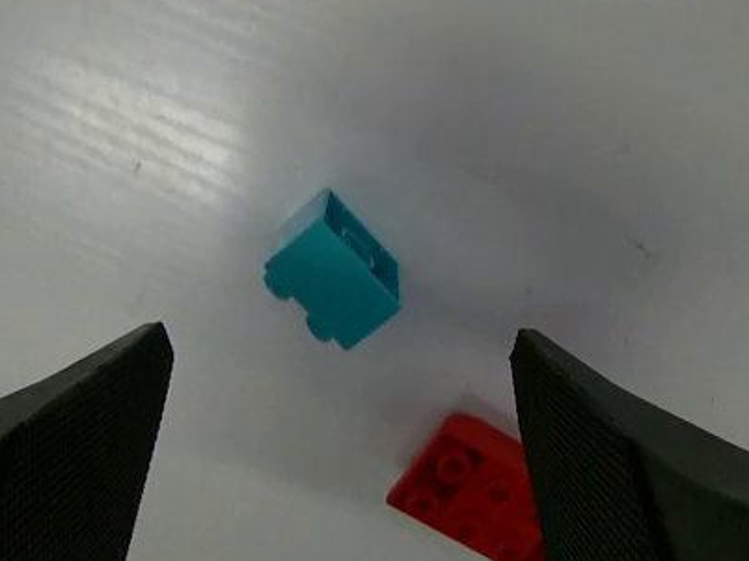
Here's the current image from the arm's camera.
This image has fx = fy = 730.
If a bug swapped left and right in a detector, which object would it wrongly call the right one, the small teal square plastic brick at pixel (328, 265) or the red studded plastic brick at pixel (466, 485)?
The small teal square plastic brick.
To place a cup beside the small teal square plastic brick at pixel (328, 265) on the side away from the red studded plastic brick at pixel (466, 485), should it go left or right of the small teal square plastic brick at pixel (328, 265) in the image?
Left.
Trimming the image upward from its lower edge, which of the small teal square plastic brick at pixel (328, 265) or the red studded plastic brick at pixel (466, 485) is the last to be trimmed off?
The small teal square plastic brick.
